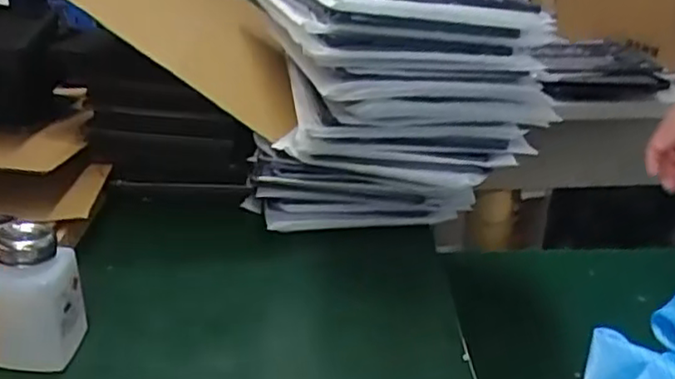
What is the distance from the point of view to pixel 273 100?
896mm

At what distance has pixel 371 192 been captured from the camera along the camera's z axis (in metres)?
0.617

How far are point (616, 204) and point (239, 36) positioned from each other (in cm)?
78.5

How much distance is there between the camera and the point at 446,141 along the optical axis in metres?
0.572

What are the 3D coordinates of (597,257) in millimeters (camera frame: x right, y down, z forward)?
(422, 110, 1048)

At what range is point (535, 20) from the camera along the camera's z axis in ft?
1.792

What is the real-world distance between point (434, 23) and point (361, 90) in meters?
0.077

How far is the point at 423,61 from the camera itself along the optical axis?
515 millimetres

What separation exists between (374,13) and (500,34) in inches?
4.48

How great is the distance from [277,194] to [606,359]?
337 mm

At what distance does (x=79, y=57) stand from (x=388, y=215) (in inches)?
13.61

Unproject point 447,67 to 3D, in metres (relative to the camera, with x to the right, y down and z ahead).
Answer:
(0.089, -0.098, 0.524)

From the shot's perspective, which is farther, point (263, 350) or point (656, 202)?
point (656, 202)

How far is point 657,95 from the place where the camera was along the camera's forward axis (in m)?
1.025

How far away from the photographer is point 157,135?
68.7 cm

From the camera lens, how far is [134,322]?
0.549 metres

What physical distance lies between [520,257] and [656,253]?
9.14 inches

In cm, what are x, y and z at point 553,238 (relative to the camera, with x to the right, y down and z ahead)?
(41.3, 9.4, 123.6)

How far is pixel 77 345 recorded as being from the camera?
503 millimetres

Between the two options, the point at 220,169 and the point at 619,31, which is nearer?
the point at 220,169

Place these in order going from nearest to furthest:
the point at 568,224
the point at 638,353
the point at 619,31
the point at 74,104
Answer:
the point at 638,353 → the point at 74,104 → the point at 619,31 → the point at 568,224

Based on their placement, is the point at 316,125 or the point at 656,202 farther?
the point at 656,202

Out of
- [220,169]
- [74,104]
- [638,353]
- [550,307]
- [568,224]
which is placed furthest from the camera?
[568,224]
